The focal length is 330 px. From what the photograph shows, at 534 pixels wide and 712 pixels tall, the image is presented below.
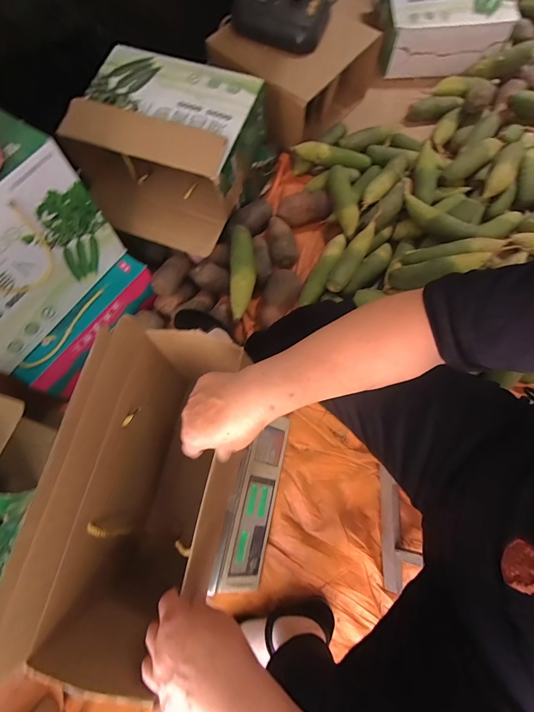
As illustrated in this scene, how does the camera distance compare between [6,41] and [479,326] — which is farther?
[6,41]

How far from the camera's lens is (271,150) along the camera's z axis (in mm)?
986

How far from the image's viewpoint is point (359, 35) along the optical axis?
93.0 cm

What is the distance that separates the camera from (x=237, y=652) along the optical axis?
0.269m

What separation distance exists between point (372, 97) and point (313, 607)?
1.429m

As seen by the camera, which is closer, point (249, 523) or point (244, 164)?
point (249, 523)

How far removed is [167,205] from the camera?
0.776 meters

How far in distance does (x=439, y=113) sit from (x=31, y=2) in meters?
1.096

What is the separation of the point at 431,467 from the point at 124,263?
0.703 m

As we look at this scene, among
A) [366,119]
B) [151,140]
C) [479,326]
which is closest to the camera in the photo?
[479,326]

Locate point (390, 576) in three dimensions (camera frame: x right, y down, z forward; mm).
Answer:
(248, 442, 653)

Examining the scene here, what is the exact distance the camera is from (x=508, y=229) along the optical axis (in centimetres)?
81.2

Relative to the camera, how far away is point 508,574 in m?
0.254

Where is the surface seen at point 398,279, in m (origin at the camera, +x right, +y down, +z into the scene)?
(0.299, -0.175, 0.741)

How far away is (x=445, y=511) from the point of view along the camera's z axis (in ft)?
1.385

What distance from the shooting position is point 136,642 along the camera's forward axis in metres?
0.395

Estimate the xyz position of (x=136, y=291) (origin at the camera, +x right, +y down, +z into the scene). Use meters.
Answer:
(-0.296, -0.147, 0.738)

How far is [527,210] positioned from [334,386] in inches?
39.53

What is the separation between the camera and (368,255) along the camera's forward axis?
834 millimetres

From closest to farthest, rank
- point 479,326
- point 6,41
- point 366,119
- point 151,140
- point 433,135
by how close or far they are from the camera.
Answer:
point 479,326 → point 151,140 → point 6,41 → point 433,135 → point 366,119

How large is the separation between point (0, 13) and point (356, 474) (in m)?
1.235

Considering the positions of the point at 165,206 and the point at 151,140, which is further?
the point at 165,206

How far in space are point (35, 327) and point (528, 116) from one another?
4.692 feet
